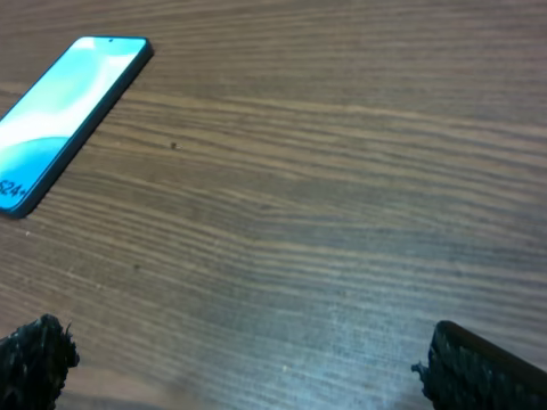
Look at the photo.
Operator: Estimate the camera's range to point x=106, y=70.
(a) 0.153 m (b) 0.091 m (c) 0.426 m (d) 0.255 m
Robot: (d)
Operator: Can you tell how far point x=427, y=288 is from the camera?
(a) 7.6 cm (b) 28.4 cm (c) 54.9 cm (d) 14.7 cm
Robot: (d)
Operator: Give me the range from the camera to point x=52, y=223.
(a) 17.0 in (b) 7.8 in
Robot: (b)
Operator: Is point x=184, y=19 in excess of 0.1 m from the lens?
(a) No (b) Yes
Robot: (b)
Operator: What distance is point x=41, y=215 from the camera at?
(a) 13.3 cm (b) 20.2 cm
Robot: (b)
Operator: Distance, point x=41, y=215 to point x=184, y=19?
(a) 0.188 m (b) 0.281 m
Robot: (a)
